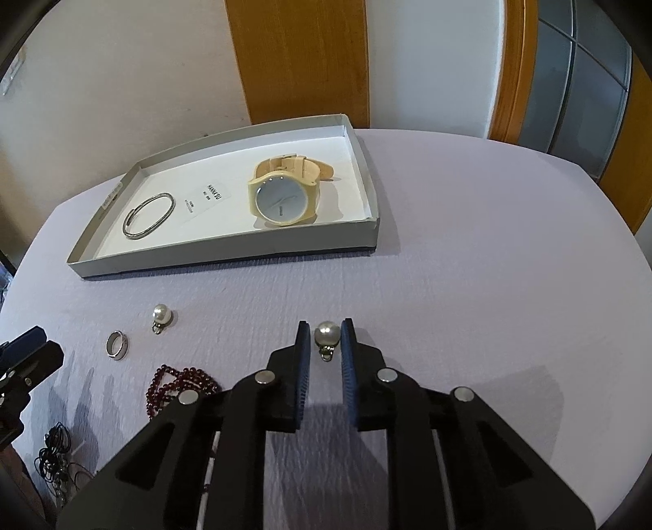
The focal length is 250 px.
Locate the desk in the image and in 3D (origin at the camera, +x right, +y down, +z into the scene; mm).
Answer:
(489, 284), at (106, 12, 139)

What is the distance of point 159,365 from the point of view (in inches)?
4.79

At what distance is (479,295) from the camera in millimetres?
135

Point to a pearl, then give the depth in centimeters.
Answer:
(326,333), 12.8 centimeters

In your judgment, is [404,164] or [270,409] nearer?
[270,409]

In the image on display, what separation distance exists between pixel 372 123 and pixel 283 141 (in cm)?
13.0

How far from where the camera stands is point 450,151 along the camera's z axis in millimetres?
245

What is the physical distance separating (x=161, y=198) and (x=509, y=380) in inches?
13.64

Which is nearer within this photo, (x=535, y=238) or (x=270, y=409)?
(x=270, y=409)

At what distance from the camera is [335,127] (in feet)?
0.860

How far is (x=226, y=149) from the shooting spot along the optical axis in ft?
0.895

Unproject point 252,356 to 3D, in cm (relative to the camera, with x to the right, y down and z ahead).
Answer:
(-4.0, 4.9, 12.5)

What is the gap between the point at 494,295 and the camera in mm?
134

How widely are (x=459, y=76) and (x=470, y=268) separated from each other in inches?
11.36

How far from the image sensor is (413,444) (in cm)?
4.7

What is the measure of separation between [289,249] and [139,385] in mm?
135

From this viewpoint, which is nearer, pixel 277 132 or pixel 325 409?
pixel 325 409

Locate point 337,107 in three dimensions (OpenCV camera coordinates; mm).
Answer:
(15, -208, 281)

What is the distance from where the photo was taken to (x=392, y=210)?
18.6 cm
